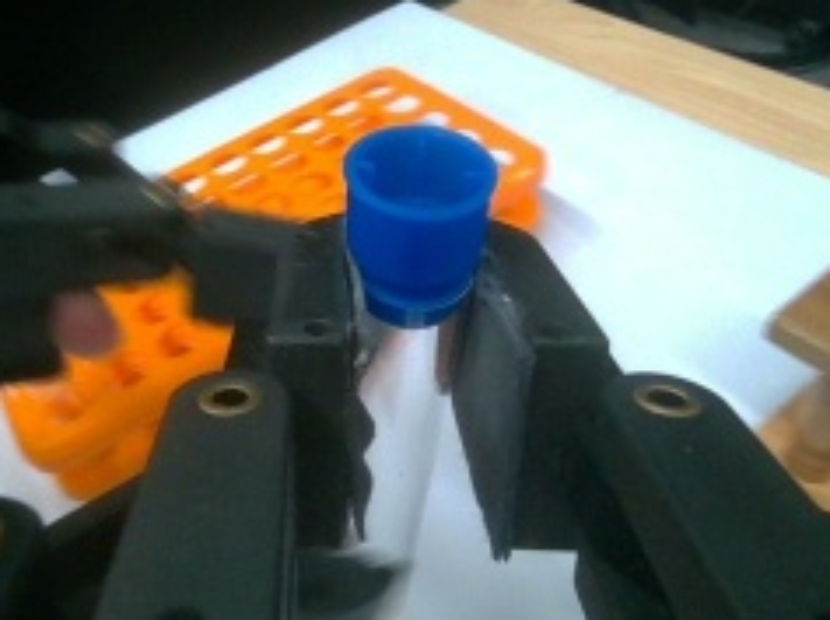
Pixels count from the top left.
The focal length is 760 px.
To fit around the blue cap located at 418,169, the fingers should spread 12 mm.
